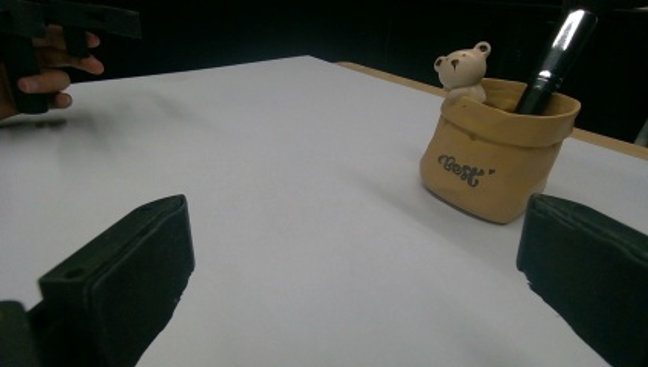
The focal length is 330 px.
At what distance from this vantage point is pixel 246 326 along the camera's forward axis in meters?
0.155

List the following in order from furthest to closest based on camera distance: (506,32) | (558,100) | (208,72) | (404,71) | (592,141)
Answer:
(404,71) > (506,32) > (208,72) > (592,141) > (558,100)

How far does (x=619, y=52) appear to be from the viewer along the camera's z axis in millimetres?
1494

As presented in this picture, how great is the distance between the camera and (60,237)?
0.663 ft

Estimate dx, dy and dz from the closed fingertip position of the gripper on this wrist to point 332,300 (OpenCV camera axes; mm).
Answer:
(-4, 53, 57)

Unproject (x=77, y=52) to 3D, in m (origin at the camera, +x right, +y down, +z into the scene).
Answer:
(-0.249, -0.132, 0.334)

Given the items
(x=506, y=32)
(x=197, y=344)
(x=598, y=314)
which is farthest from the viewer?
(x=506, y=32)

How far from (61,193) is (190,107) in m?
0.196

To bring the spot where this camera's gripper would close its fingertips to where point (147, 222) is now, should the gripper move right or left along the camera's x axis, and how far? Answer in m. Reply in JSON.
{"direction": "left", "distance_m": 0.047}

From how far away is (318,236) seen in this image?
0.212 m

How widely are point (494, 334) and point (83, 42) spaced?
1.392 feet

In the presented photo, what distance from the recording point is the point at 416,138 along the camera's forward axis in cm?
34.7

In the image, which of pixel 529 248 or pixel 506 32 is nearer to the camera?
pixel 529 248

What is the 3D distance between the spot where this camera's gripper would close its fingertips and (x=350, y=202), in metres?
0.133

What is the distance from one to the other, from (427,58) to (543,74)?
136.1cm

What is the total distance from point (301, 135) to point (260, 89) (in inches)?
6.70

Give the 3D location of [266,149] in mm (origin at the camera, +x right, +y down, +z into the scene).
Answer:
(-54, -33, 317)

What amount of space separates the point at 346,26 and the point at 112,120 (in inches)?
45.93

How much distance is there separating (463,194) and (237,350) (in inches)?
6.59

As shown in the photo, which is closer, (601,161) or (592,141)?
(601,161)

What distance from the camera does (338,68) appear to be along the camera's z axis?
605mm

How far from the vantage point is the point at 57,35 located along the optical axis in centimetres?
32.7

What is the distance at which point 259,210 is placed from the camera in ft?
0.765

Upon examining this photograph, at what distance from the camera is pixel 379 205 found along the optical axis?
24.2 cm

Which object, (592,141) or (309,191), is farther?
(592,141)

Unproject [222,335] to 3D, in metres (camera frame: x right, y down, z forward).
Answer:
(-0.046, 0.069, 0.151)

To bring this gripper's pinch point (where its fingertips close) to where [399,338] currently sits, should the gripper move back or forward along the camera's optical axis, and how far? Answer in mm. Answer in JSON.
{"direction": "forward", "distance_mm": 40}
